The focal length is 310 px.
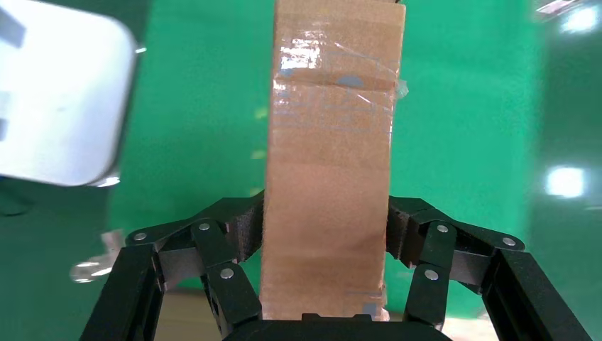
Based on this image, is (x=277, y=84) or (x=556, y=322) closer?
(x=556, y=322)

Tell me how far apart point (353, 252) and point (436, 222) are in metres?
0.033

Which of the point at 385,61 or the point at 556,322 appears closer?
the point at 556,322

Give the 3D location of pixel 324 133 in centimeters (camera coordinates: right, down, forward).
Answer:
(0.8, -1.6, 12.1)

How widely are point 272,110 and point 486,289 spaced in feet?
0.327

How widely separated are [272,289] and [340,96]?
80 millimetres

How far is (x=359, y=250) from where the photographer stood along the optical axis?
12.3 cm

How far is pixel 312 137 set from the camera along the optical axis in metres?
0.121

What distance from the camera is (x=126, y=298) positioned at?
3.03 inches

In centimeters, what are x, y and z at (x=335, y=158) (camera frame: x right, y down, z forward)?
(1.3, -0.6, 12.2)

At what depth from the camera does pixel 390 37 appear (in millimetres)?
119

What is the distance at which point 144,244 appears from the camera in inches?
3.87

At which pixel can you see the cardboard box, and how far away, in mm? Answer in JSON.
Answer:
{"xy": [330, 156], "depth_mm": 122}

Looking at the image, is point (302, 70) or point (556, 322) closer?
point (556, 322)

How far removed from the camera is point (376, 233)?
123 mm

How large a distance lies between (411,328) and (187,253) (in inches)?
2.82

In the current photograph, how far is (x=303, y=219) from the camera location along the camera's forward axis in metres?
0.122

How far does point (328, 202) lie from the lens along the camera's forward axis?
12.2 centimetres
